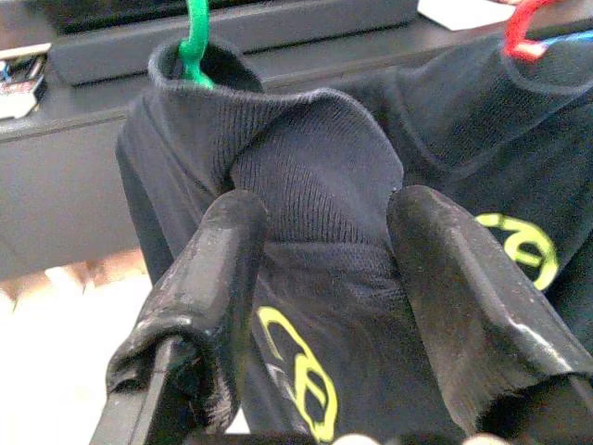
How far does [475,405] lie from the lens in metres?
0.062

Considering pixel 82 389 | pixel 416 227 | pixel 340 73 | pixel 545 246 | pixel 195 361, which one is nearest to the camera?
pixel 195 361

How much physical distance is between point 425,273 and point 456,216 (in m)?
0.013

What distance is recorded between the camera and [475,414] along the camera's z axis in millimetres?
62

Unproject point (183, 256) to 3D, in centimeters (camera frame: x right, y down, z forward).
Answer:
(-2.0, 0.7, 6.7)

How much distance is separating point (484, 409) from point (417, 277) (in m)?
0.028

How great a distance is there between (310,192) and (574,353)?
68mm

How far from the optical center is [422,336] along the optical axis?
8.1 centimetres

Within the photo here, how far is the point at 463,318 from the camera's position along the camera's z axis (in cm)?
6.3

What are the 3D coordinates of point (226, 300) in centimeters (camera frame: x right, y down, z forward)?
(-1.1, 1.3, 6.1)

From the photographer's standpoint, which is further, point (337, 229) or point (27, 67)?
point (27, 67)

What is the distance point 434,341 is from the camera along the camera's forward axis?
0.074m

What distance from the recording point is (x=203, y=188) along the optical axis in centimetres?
13.8

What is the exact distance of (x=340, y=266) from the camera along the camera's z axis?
0.100 metres

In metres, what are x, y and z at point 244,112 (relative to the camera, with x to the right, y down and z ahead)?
(-0.014, -0.028, 0.099)

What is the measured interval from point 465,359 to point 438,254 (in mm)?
19

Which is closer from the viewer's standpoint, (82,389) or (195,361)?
(195,361)

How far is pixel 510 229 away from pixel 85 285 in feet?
3.854

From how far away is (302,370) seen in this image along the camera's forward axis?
0.178 meters

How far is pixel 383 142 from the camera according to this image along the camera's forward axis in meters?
0.116

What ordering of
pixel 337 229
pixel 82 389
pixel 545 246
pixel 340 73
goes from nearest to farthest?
pixel 337 229 < pixel 545 246 < pixel 340 73 < pixel 82 389

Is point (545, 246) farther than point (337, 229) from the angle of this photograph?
Yes
